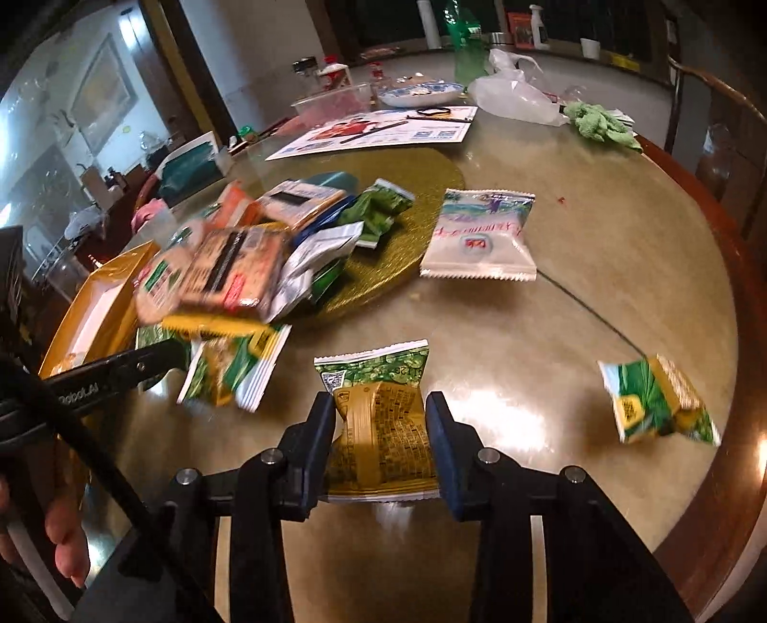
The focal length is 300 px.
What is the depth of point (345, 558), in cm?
11.3
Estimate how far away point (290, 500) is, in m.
0.063
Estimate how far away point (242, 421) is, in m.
0.172
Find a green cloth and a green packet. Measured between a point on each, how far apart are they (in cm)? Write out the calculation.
Green cloth: pixel (595, 124), depth ≈ 24.9 cm
Green packet: pixel (400, 364), depth ≈ 12.1 cm
Gap across the image ≈ 40.3 cm
Depth gap = 24.9 − 12.1 = 12.8 cm
Straight-line distance = √(gap across the image² + depth gap²) = √(40.3² + 12.8²) = 42.3 cm
